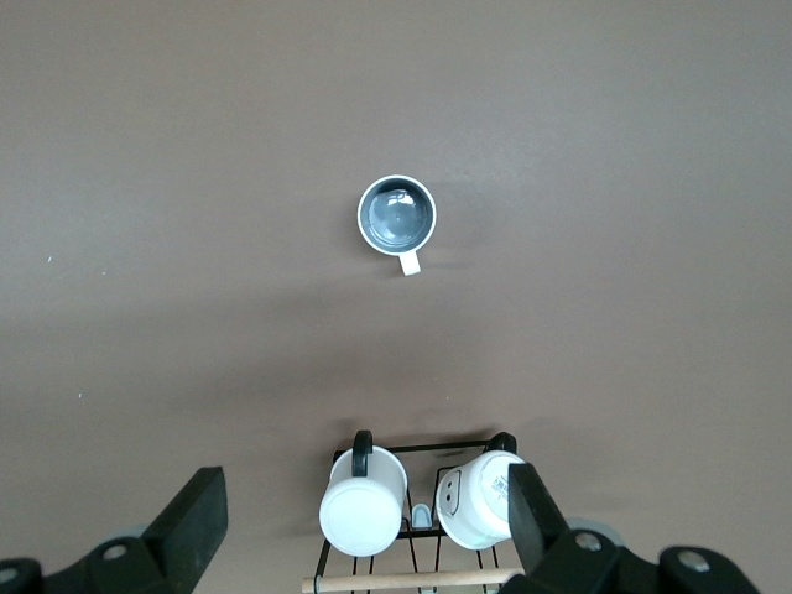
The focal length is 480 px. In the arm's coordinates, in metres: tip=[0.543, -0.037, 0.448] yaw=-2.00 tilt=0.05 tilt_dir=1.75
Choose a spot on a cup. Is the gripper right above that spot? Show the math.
Cup: pixel (472, 500)
Going straight down, the gripper lands at: (403, 293)
Offset right in the picture ≈ 0.073 m
Offset up in the picture ≈ -0.195 m
Picture right, in the arm's axes = (cos(yaw), sin(yaw)) = (cos(-2.00), sin(-2.00)) = (-0.416, -0.909)
Picture up, in the arm's axes = (-sin(yaw), cos(yaw)) = (0.909, -0.416)
Move = offset right · picture right + offset up · picture up = 0.073 · (-0.416, -0.909) + (-0.195) · (0.909, -0.416) = (-0.208, 0.015) m
Goal = tip + move = (0.543, -0.037) + (-0.208, 0.015) = (0.335, -0.022) m
Length of the move = √((-0.208)² + 0.015²) = 0.209 m
Lined up (within 0.02 m)? 0.209 ≥ 0.02, so no
